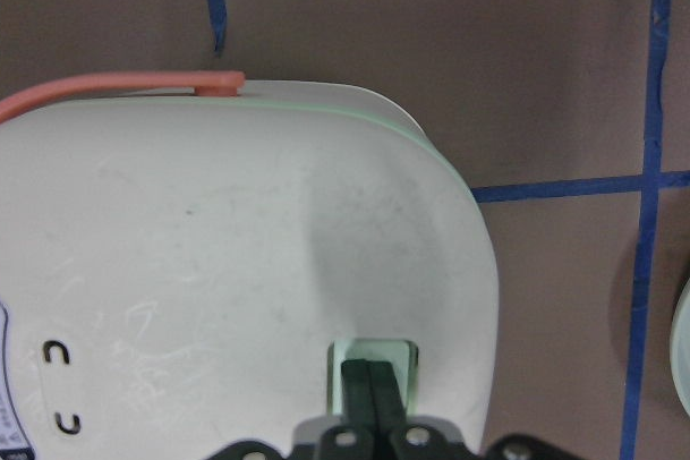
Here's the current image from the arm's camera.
1. State the up/down offset of the button at 373,349 from the gripper's pointing line in the end effector's frame.
up by 0.8 inches
